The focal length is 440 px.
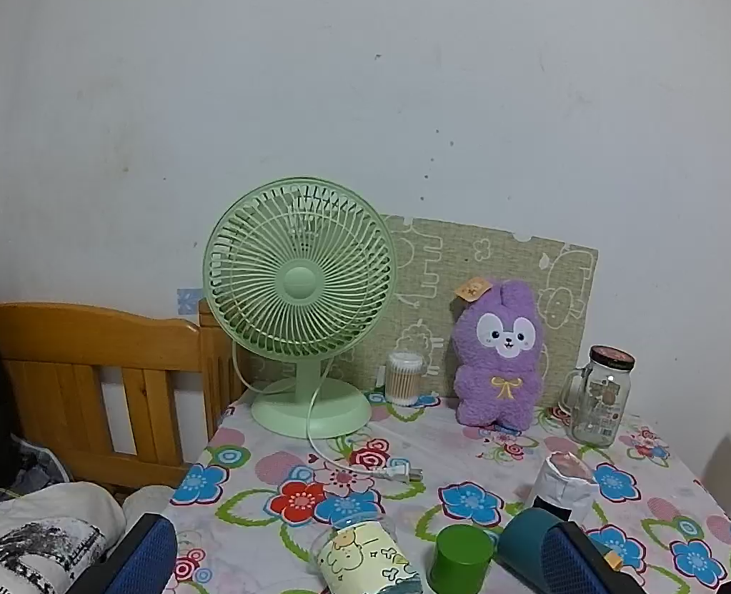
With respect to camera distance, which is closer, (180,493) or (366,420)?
(180,493)

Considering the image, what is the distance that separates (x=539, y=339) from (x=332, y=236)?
0.358 meters

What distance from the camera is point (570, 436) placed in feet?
1.970

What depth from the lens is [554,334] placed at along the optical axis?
694mm

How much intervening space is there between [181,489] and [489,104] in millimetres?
680

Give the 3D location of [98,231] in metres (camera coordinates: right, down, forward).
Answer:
(-0.468, -0.140, 0.677)

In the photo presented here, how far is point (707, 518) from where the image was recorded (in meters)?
0.392

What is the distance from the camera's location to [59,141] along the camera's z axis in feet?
2.113

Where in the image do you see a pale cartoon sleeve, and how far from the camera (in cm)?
(370, 572), 26.0 cm

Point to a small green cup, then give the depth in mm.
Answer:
[461, 562], 291 mm

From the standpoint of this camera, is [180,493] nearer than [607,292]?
Yes

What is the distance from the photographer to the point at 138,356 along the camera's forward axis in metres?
0.680

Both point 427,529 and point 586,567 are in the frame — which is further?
point 427,529

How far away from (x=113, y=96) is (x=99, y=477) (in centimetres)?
74.9

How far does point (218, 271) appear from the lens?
1.577 ft

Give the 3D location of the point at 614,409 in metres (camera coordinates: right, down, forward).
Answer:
(0.370, 0.147, 0.559)

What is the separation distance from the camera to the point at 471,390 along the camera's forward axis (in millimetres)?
614

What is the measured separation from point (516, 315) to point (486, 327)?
54mm

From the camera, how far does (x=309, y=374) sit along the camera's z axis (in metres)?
0.603
